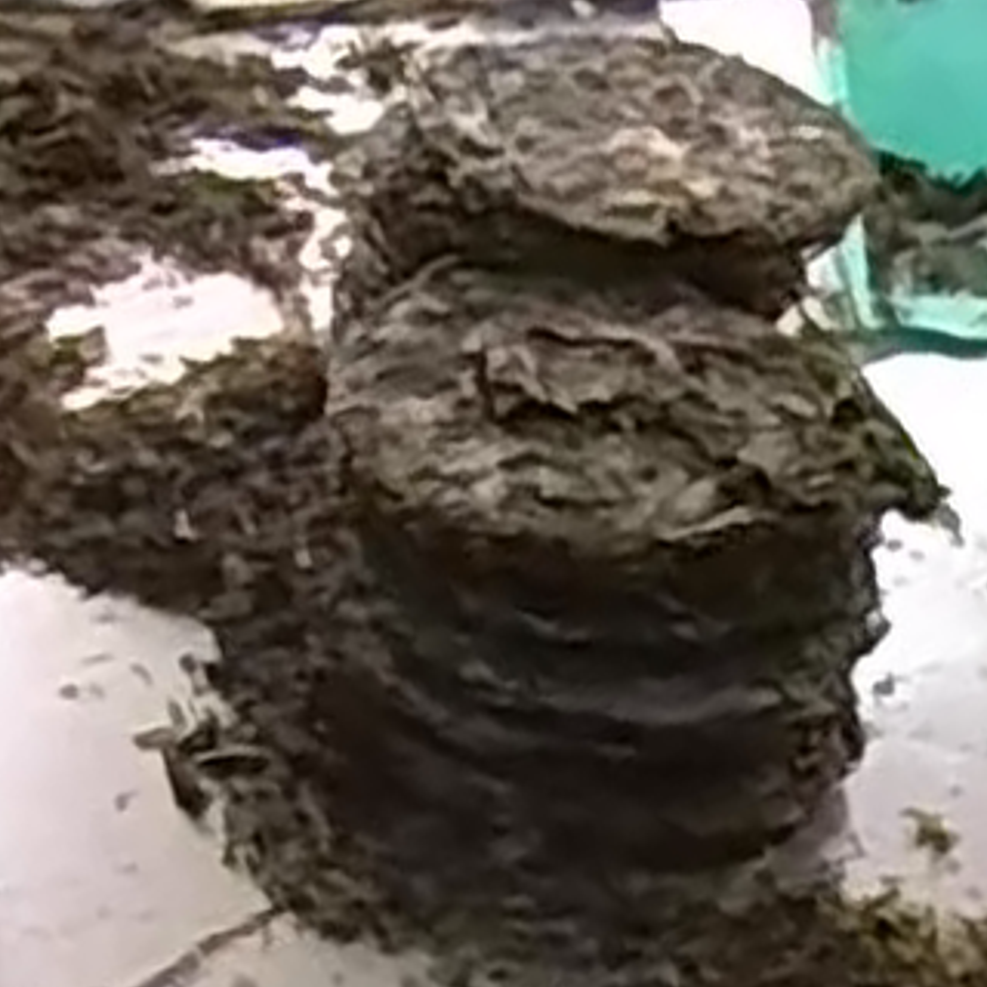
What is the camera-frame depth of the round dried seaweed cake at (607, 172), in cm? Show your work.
Edge pixels: (353, 169), (877, 176)
Real size across the view ≈ 22.3 cm
Size in pixels = sqrt((877 - 353)^2 + (176 - 169)^2) = 524 px
Focal length ≈ 2150 px
Depth = focal length * real size / size in pixels = 2150 * 22.3 / 524 = 91.5 cm
